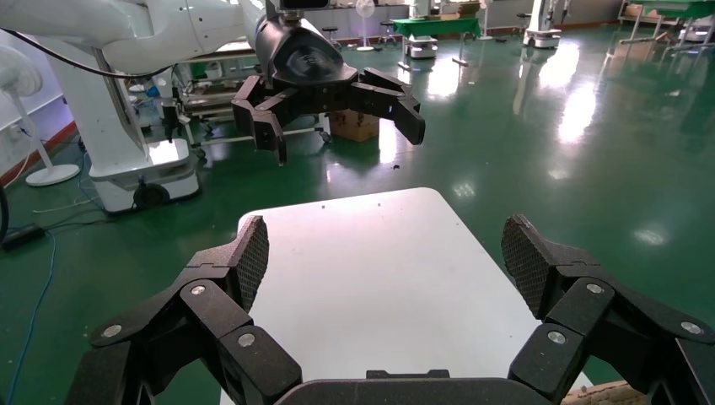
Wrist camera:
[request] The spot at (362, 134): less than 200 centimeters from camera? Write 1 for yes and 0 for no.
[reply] 0
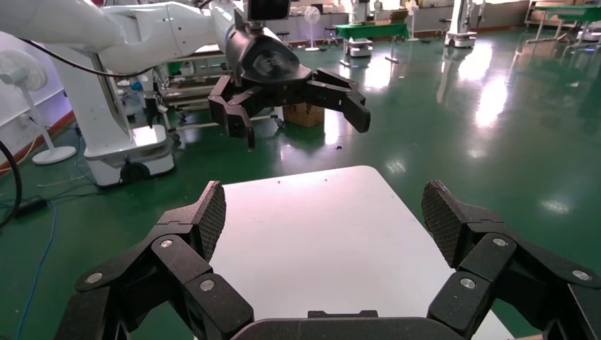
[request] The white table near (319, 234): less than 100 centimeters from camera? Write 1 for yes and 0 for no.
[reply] 1
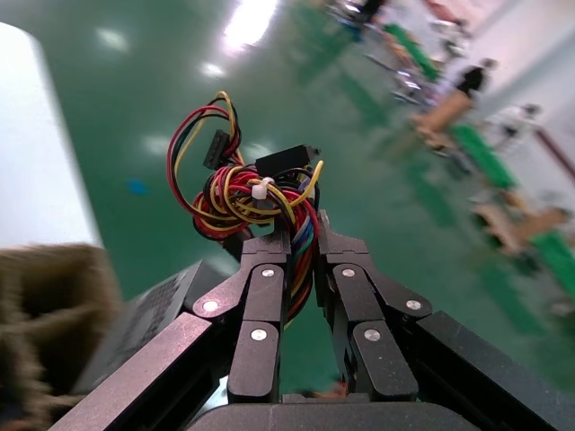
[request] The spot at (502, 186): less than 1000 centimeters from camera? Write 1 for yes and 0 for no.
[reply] 1
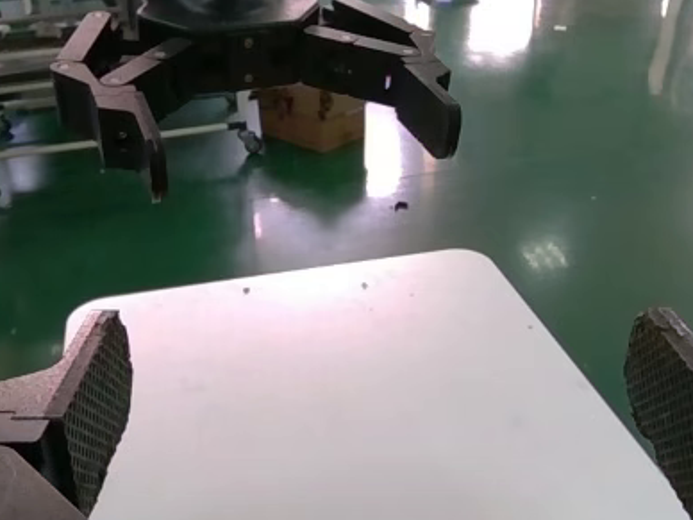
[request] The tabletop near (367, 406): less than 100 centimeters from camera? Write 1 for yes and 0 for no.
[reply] 1
